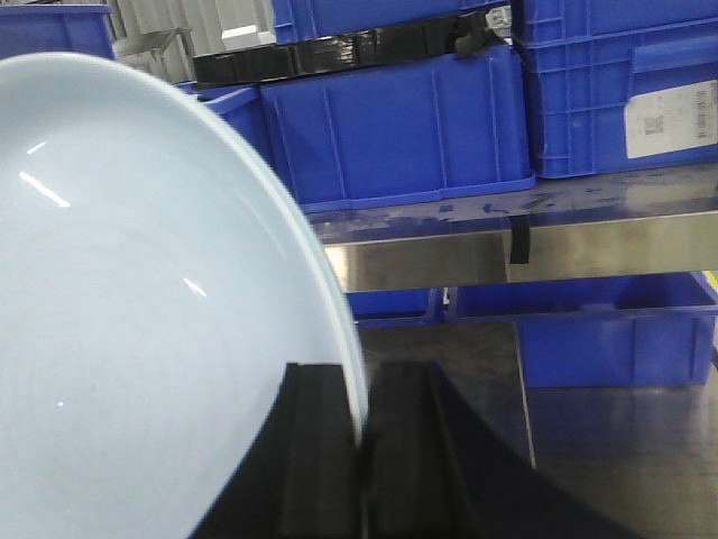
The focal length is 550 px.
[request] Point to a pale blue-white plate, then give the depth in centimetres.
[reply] (135, 316), 15.3 centimeters
